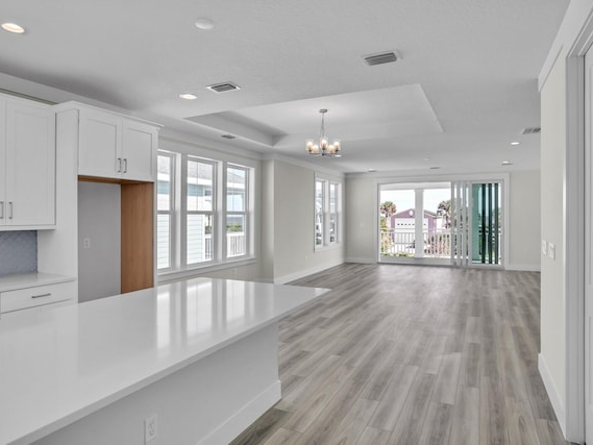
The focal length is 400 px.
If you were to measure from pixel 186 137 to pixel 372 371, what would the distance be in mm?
4057

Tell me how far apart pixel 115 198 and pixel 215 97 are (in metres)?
1.65

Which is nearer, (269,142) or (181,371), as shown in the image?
(181,371)

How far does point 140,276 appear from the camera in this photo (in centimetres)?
440

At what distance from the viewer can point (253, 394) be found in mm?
2489

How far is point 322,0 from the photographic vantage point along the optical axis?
223cm

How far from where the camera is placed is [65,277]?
3468 millimetres

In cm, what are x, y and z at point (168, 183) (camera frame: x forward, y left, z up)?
(562, 181, 54)

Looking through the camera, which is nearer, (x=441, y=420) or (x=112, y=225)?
(x=441, y=420)

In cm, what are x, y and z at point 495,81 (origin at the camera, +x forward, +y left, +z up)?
(352, -179, 127)

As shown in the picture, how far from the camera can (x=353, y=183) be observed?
434 inches

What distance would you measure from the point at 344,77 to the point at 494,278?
21.3ft

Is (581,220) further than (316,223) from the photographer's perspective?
No

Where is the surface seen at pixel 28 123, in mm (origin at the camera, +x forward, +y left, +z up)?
(3364, 2242, 830)

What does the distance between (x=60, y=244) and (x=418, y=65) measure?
3.44 metres

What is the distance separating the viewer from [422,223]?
10.7 meters

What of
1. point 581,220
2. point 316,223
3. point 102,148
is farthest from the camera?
point 316,223

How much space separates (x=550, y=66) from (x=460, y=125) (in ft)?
8.11

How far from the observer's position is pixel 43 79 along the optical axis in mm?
3536

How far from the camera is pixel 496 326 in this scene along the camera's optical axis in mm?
4646

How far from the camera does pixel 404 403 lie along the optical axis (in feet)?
9.03

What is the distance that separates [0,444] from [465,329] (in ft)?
14.9

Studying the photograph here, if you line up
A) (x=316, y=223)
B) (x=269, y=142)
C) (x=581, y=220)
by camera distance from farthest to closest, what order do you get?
(x=316, y=223) > (x=269, y=142) > (x=581, y=220)
